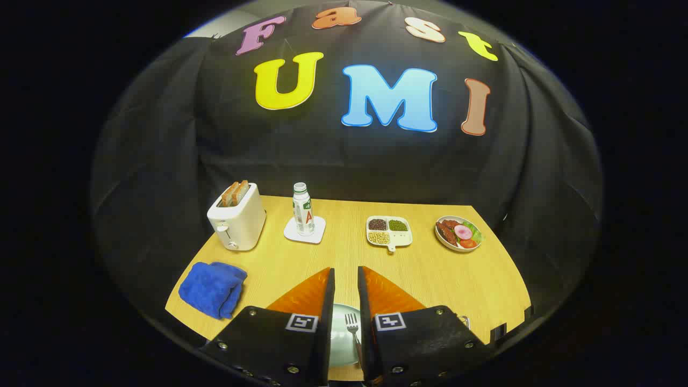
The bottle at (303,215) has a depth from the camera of 18.8 in.
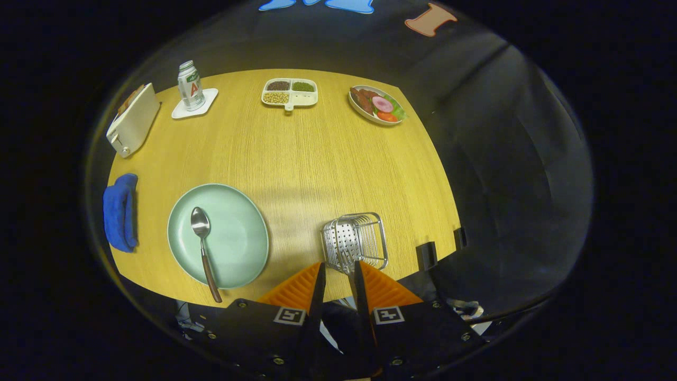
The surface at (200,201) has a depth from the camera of 9.2 in.
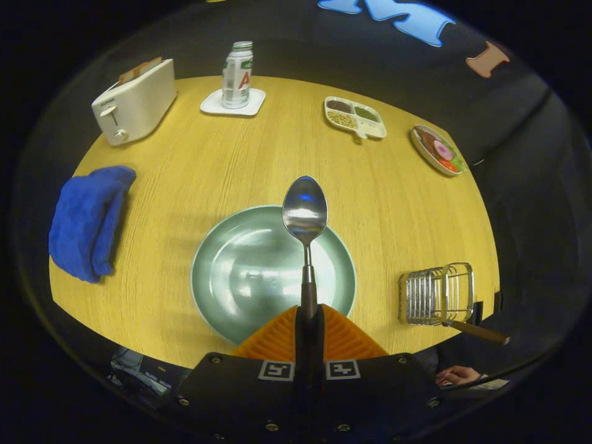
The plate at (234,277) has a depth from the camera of 9.1 in.
